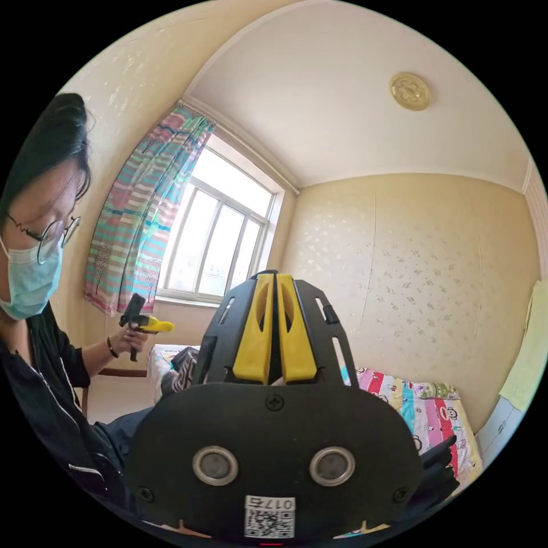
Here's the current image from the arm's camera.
The spot at (286, 196) and the spot at (168, 359): which is further from the camera?
The spot at (286, 196)

depth of the spot at (269, 260) relative to the spot at (414, 243), how much more
1.08 m

the camera and the spot at (146, 188) less than 0.53 m apart? True or false?
False

what is distance of the spot at (257, 168) to the camera
2.03 m

Where along the depth axis is the spot at (266, 254), counting from the camera?
2.57 m

